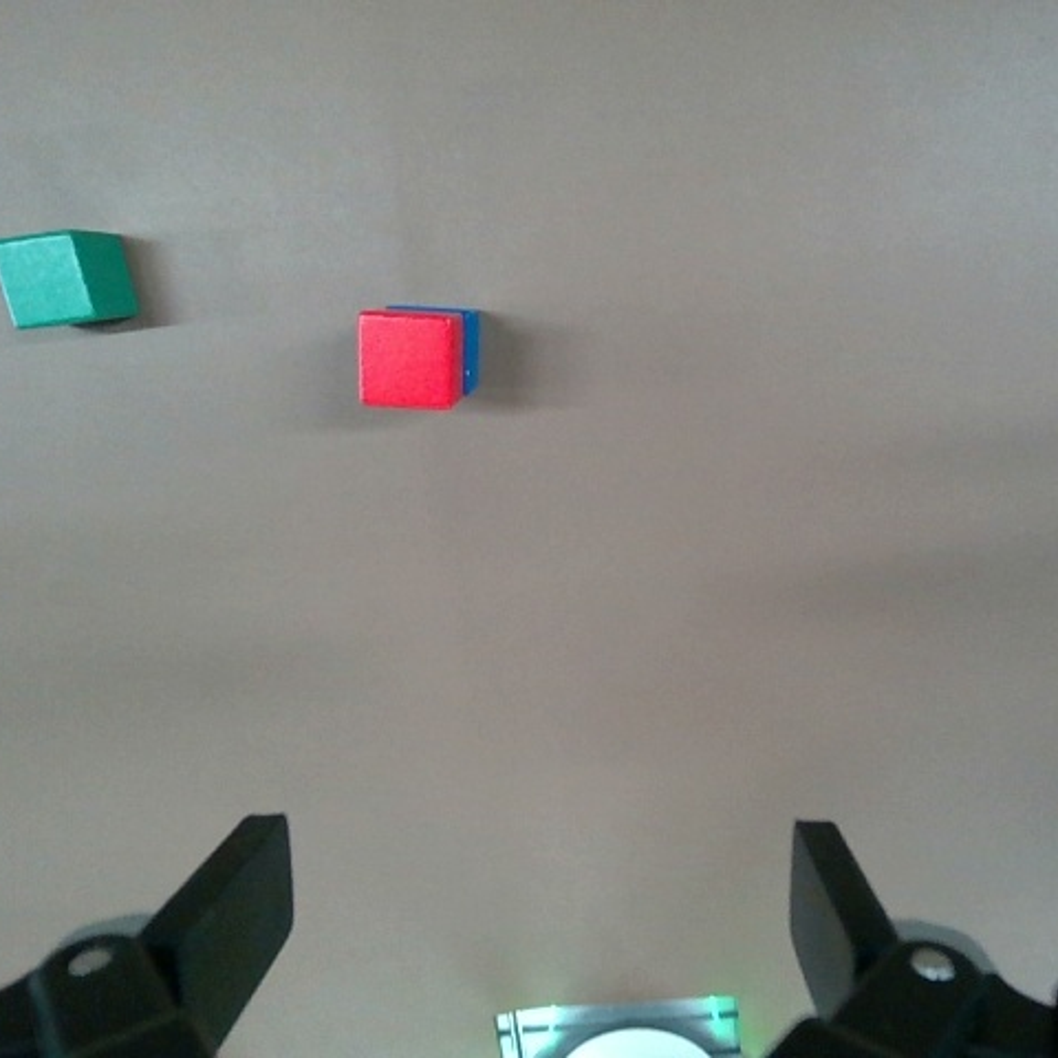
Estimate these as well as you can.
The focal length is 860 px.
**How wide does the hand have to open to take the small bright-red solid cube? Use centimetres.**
A grasp on the small bright-red solid cube requires a jaw opening of about 4.9 centimeters.

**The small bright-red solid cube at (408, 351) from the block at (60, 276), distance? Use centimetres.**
distance from the small bright-red solid cube at (408, 351) to the block at (60, 276) is roughly 23.3 centimeters

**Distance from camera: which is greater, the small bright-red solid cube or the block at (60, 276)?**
For the small bright-red solid cube versus the block at (60, 276), the deeper object is the block.

